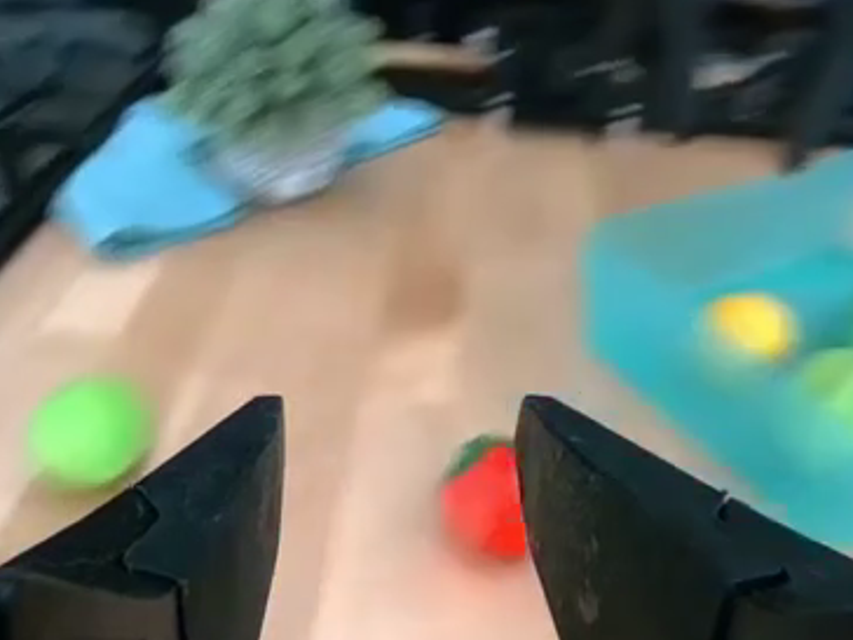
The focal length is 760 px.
If you crop this photo from the bottom edge upward, is the yellow lemon located at (748, 320) the last of the two to be cut away, compared with the green fruit located at (92, 420)?
Answer:
yes
Reading the image from right to left, which do you come to first, the green fruit located at (92, 420) or the yellow lemon located at (748, 320)?
Answer:
the yellow lemon
Reading the photo row by row from the top, which of the yellow lemon located at (748, 320) or the green fruit located at (92, 420) would you reach first?
Answer:
the yellow lemon
Suppose the yellow lemon located at (748, 320) gets flicked horizontally so it leaves the picture as soon as possible. Does it go right or left?
Answer:
right
If the gripper moved right, as seen from its wrist camera, would that carry it toward the green fruit located at (92, 420)?
Answer:
no
